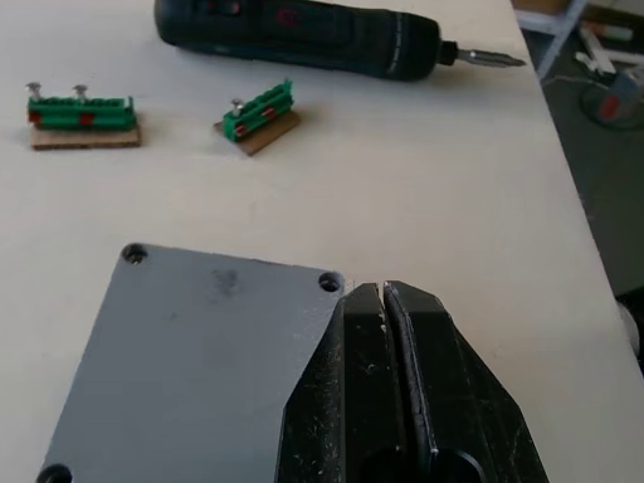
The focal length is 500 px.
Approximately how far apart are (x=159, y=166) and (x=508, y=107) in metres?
0.230

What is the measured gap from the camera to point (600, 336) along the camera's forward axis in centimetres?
23.6

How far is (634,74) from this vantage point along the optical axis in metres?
1.451

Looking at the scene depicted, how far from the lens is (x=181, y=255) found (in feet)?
0.521

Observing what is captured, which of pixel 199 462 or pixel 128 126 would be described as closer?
pixel 199 462

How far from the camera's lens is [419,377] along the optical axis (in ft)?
0.214

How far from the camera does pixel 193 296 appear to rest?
15.1 cm

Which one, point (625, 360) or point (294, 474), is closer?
point (294, 474)

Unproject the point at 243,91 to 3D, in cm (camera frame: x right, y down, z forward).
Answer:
(-4.5, -8.7, 29.2)

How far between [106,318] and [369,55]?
225mm

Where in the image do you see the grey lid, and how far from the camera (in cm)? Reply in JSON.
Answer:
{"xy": [203, 398], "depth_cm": 13.4}

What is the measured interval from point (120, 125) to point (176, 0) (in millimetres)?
86

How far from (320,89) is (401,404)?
27.0cm

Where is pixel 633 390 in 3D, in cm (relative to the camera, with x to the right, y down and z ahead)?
(14.4, 6.9, 22.1)

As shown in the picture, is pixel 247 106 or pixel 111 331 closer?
pixel 111 331

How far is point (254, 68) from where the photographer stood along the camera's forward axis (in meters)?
0.307

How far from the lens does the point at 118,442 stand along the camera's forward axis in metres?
0.124

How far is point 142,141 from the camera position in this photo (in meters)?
0.258
